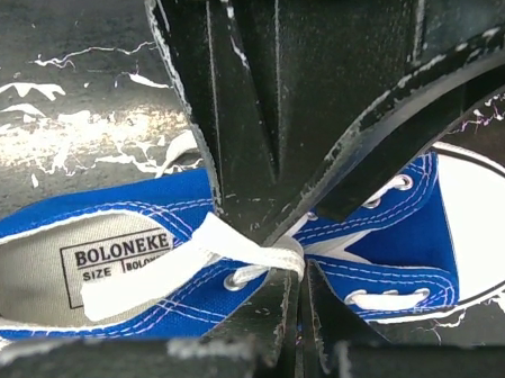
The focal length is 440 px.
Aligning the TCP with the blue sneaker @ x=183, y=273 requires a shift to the left.
